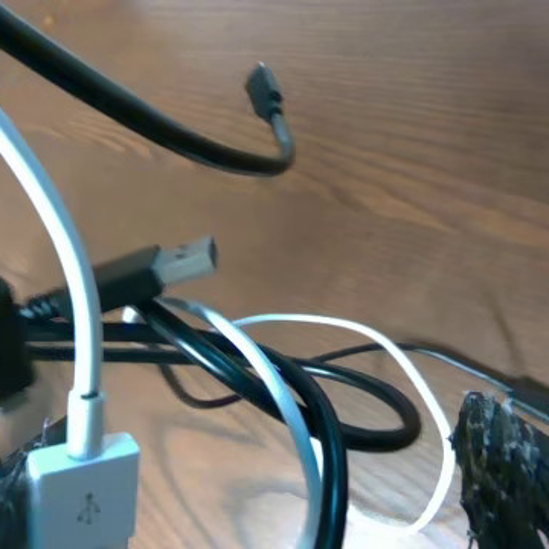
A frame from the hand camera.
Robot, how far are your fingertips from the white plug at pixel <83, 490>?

33 mm

